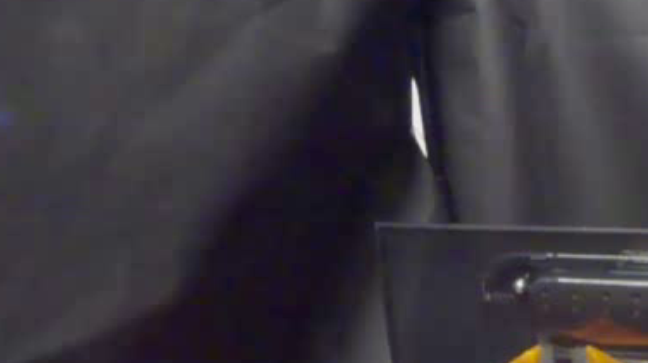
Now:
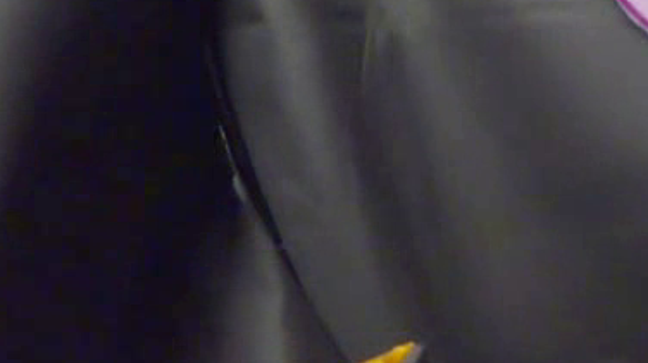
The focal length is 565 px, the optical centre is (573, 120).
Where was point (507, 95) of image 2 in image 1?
[617, 89]
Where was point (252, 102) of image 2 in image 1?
[447, 71]
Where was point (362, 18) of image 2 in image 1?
[528, 29]
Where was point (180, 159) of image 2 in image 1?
[395, 94]
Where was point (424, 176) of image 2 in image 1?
[552, 140]
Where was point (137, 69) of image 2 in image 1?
[387, 28]
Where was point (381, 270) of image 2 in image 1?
[510, 201]
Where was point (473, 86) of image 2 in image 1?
[595, 82]
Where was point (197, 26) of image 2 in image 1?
[420, 15]
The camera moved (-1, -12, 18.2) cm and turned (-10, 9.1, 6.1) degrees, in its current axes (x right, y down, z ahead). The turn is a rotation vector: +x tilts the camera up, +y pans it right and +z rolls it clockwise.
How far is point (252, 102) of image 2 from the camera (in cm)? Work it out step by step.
Same point in image 1: (447, 71)
Lens distortion: too large to triangulate
Estimated depth ≈ 33.6 cm
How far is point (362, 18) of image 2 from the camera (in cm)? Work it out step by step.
Same point in image 1: (528, 29)
Lens distortion: too large to triangulate
Estimated depth ≈ 36.8 cm
